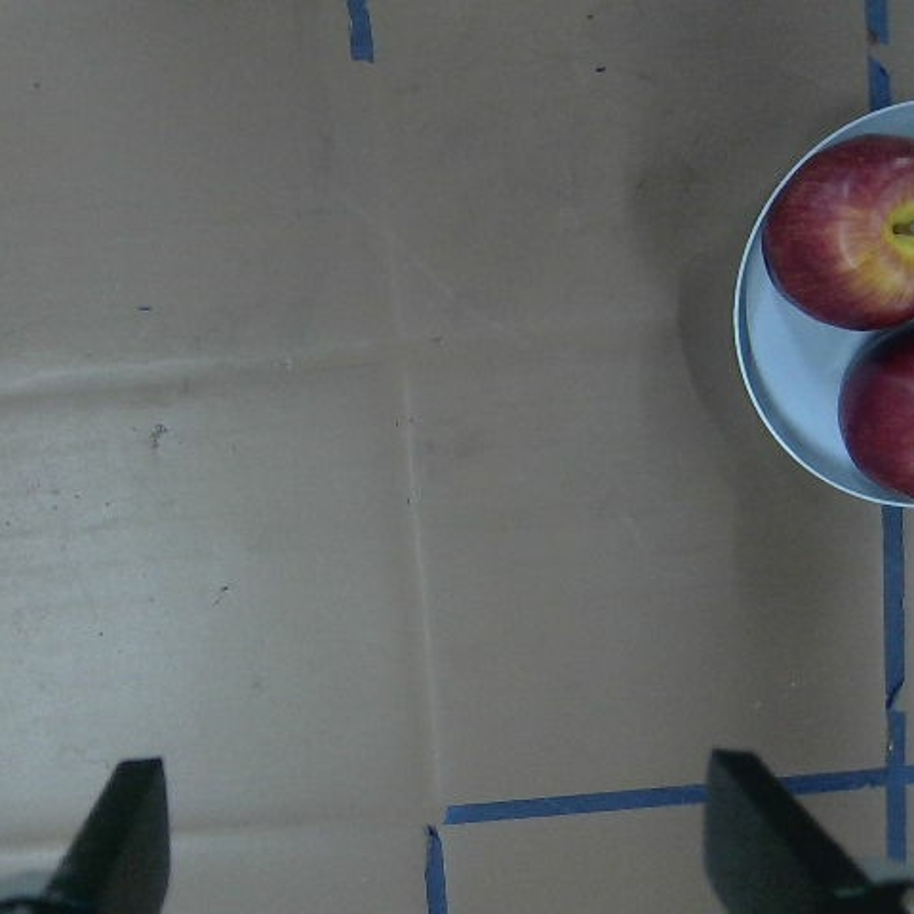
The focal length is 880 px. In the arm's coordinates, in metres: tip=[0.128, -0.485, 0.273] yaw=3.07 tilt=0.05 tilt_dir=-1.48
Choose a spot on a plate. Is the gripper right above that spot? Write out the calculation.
Plate: pixel (794, 357)
Going straight down, the gripper lands at: (400, 545)
Gap right in the picture ≈ 0.185 m
Gap up in the picture ≈ 0.086 m
Picture right, in the arm's axes = (cos(yaw), sin(yaw)) = (cos(3.07), sin(3.07)) = (-0.997, 0.072)
Picture up, in the arm's axes = (-sin(yaw), cos(yaw)) = (-0.072, -0.997)
Move = gap right · picture right + gap up · picture up = 0.185 · (-0.997, 0.072) + 0.086 · (-0.072, -0.997) = (-0.191, -0.072) m
Goal = tip + move = (0.128, -0.485) + (-0.191, -0.072) = (-0.063, -0.557) m
Length of the move = √((-0.191)² + (-0.072)²) = 0.204 m
Lined up (within 0.02 m)? 0.204 ≥ 0.02, so no
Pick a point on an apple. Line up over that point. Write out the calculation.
Apple: pixel (867, 229)
Going straight down, the gripper lands at: (400, 545)
Gap right in the picture ≈ 0.183 m
Gap up in the picture ≈ 0.131 m
Picture right, in the arm's axes = (cos(yaw), sin(yaw)) = (cos(3.07), sin(3.07)) = (-0.997, 0.072)
Picture up, in the arm's axes = (-sin(yaw), cos(yaw)) = (-0.072, -0.997)
Move = gap right · picture right + gap up · picture up = 0.183 · (-0.997, 0.072) + 0.131 · (-0.072, -0.997) = (-0.192, -0.117) m
Goal = tip + move = (0.128, -0.485) + (-0.192, -0.117) = (-0.064, -0.602) m
Length of the move = √((-0.192)² + (-0.117)²) = 0.225 m
Lined up before the move (within 0.02 m)? 0.225 ≥ 0.02, so no
